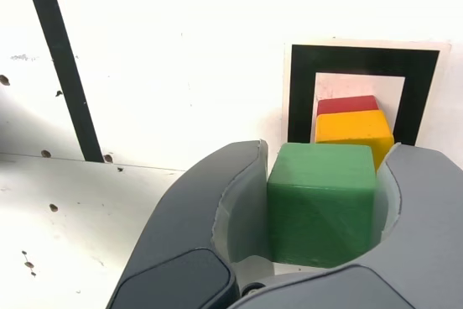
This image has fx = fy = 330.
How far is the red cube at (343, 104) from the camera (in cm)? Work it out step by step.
Physical size ≈ 4.0 cm
Edge pixels: (317, 108), (376, 101)
Size in pixels = sqrt((376 - 317)^2 + (108 - 101)^2) = 59 px
Depth = focal length * physical size / size in pixels = 330 * 4.0 / 59 = 22.4 cm
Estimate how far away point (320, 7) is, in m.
0.211
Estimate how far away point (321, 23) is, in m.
0.216
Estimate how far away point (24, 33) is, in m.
0.251
